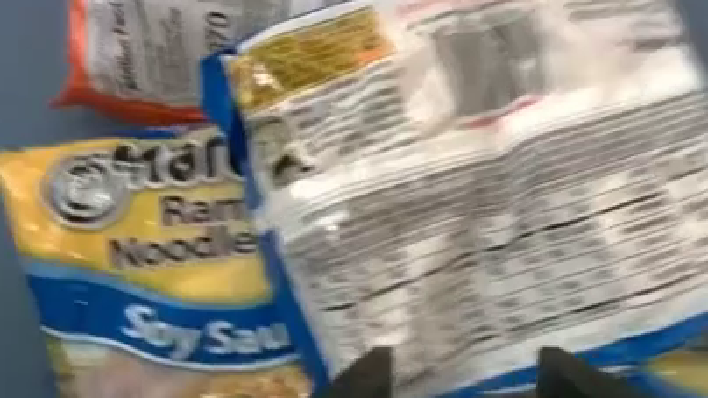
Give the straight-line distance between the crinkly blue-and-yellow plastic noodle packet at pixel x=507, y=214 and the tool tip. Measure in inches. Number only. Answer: 1.8
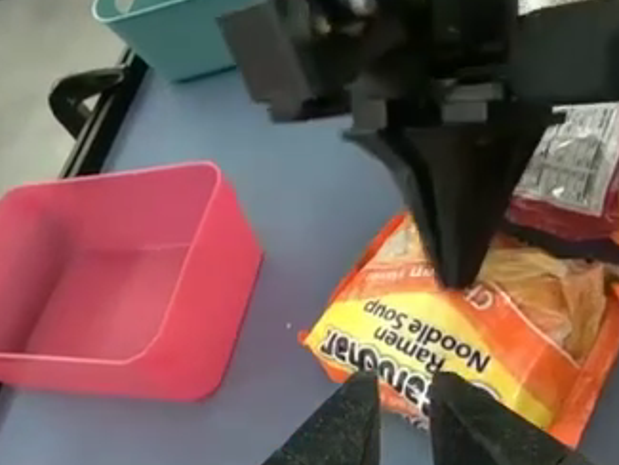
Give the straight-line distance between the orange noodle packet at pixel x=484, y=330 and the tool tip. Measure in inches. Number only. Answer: 6.0
